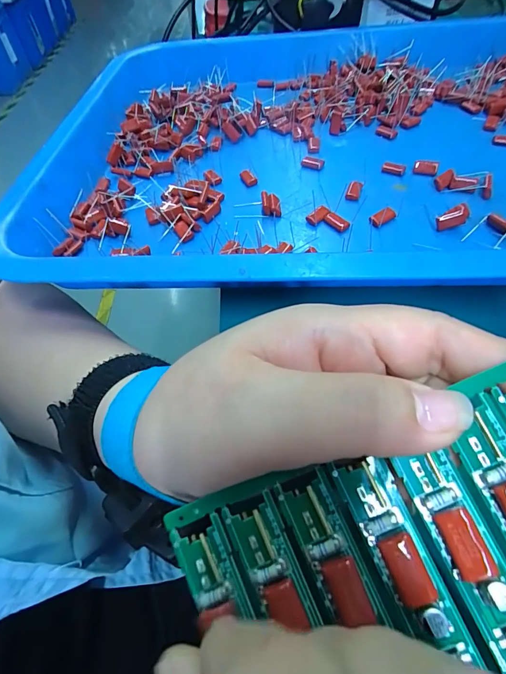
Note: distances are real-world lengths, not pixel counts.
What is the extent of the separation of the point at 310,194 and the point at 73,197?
0.166 m

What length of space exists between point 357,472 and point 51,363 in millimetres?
163

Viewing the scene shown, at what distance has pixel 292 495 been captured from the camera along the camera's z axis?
0.107 metres

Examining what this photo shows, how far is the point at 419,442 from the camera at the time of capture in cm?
9.4

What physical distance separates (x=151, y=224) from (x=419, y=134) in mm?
222

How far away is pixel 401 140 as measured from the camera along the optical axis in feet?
0.923

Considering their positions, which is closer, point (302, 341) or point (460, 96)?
point (302, 341)

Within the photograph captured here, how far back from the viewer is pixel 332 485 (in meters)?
0.106

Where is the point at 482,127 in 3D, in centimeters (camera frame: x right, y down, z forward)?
(18.2, -16.6, 28.7)

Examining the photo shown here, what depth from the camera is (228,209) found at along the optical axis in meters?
0.258

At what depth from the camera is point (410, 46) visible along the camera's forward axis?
1.132ft

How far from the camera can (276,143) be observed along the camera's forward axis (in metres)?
0.301

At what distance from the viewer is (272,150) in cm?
29.6

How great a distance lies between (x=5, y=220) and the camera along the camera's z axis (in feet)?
0.720

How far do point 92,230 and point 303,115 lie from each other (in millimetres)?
199

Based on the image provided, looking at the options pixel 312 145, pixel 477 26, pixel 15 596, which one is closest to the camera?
pixel 15 596

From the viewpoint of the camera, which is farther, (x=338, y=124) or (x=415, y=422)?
(x=338, y=124)

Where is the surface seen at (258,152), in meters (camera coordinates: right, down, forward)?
(0.005, -0.150, 0.299)

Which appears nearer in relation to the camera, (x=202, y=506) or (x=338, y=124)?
(x=202, y=506)

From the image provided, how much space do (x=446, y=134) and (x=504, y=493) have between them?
0.295 m

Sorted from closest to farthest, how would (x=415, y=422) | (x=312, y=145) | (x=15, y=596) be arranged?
(x=415, y=422) < (x=15, y=596) < (x=312, y=145)

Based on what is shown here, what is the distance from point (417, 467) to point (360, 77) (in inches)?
14.11

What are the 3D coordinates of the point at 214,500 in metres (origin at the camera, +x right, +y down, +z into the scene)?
(-0.011, 0.048, 0.111)
